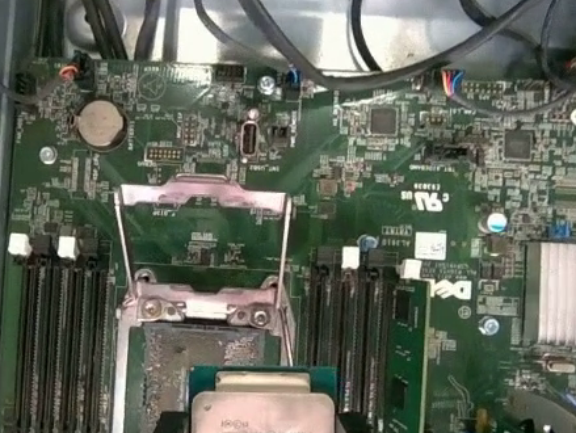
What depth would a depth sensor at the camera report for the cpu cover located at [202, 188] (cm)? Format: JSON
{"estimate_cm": 22.1}
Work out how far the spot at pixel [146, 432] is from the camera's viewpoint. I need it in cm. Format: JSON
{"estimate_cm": 21.3}
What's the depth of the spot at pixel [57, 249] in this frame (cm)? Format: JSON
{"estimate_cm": 21.4}
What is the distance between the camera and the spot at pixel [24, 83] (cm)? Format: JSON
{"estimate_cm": 21.4}
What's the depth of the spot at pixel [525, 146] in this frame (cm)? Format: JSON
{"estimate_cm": 23.6}
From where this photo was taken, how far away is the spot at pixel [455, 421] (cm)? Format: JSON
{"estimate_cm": 22.6}
